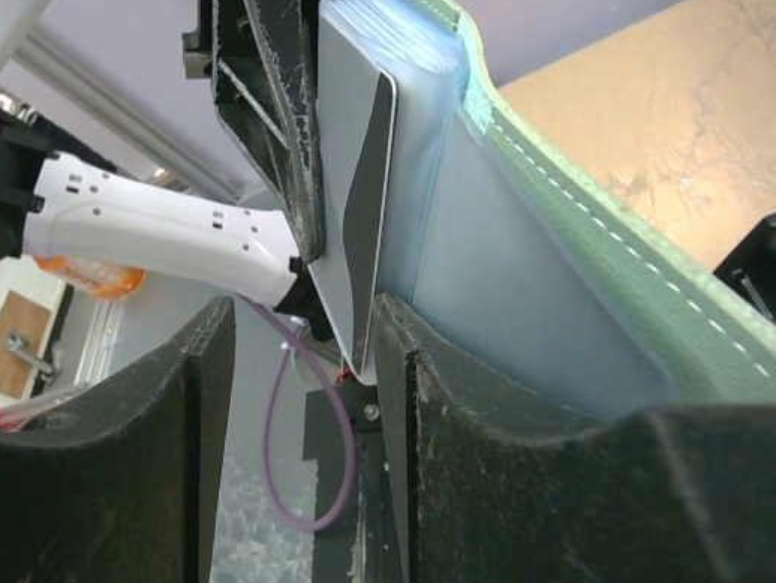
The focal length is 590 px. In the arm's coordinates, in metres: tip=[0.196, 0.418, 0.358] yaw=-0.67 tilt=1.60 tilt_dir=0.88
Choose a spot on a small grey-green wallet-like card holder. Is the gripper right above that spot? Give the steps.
Small grey-green wallet-like card holder: at (462, 216)
Where the gripper would land: (651, 554)
Error right in the picture ≈ 0.050 m, after correcting for the viewing angle (in raw pixels, the point is left of the landing spot)
Error up in the picture ≈ -0.008 m, after correcting for the viewing angle (in raw pixels, the point is above the landing spot)
Picture right, in the arm's axes = (cos(yaw), sin(yaw)) = (cos(-0.67), sin(-0.67)) = (0.784, -0.621)
Picture up, in the arm's axes = (-sin(yaw), cos(yaw)) = (0.621, 0.784)
Move = error right * picture right + error up * picture up = 0.050 * (0.784, -0.621) + (-0.008) * (0.621, 0.784) = (0.034, -0.037) m
New position = tip + move = (0.196, 0.418) + (0.034, -0.037) = (0.230, 0.381) m
Distance to move = sqrt(0.034^2 + (-0.037)^2) = 0.050 m
Lined up (within 0.02 m)? 0.050 >= 0.02, so no
